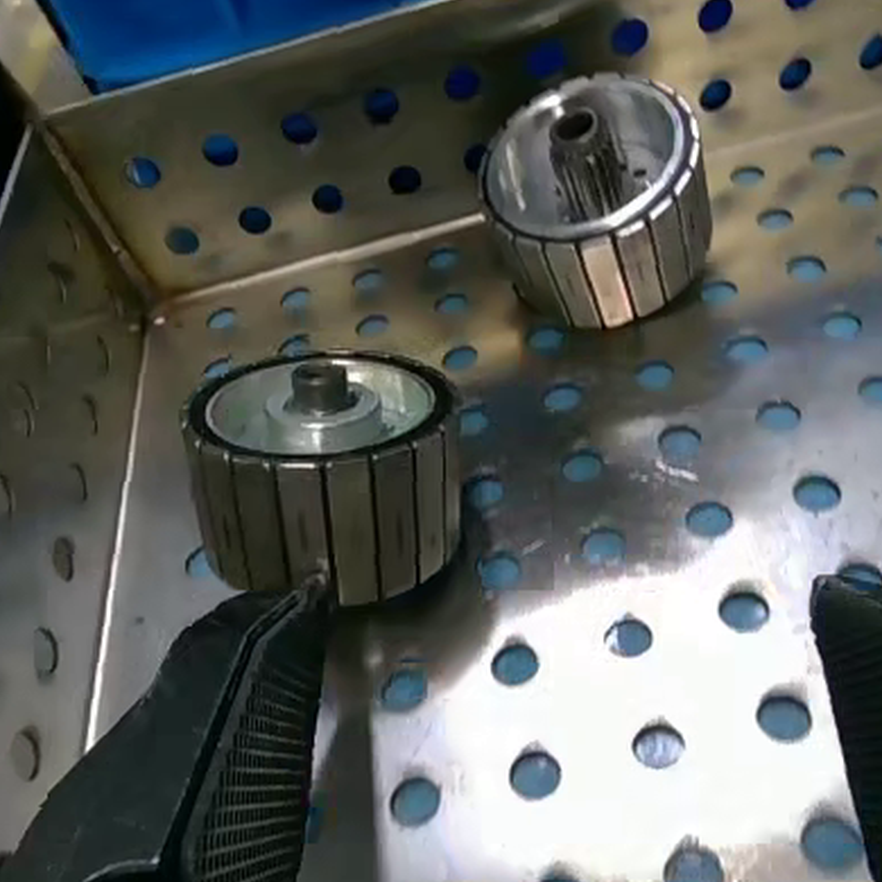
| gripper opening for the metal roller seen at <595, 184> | 1.3 in. |
